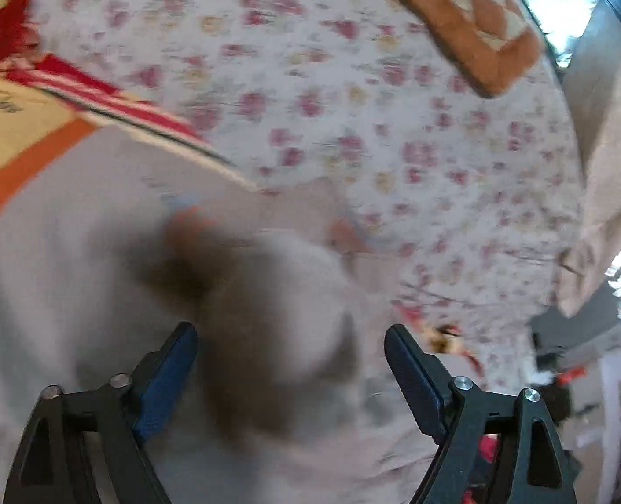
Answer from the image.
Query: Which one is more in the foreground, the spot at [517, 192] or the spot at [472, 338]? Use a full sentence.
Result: Between the spot at [517, 192] and the spot at [472, 338], the lens is nearest to the spot at [517, 192].
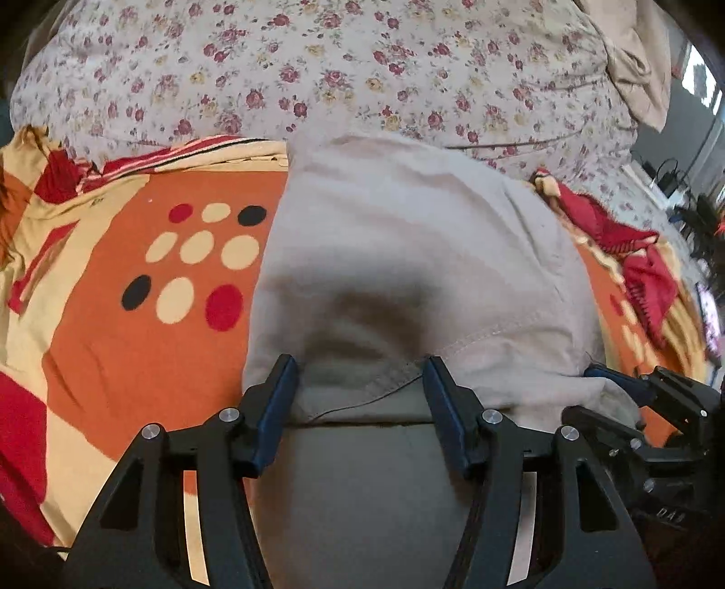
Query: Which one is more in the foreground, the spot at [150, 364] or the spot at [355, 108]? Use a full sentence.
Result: Between the spot at [150, 364] and the spot at [355, 108], the lens is nearest to the spot at [150, 364].
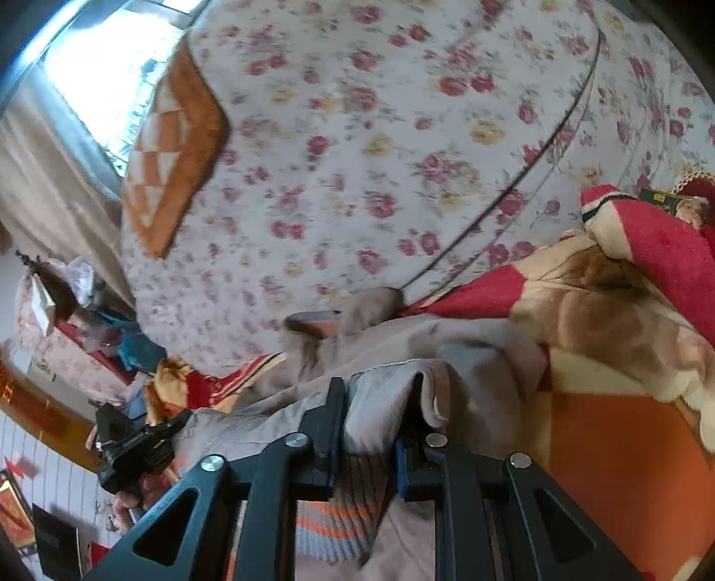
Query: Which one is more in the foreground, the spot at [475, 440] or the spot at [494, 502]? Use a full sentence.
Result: Between the spot at [475, 440] and the spot at [494, 502], the lens is nearest to the spot at [494, 502].
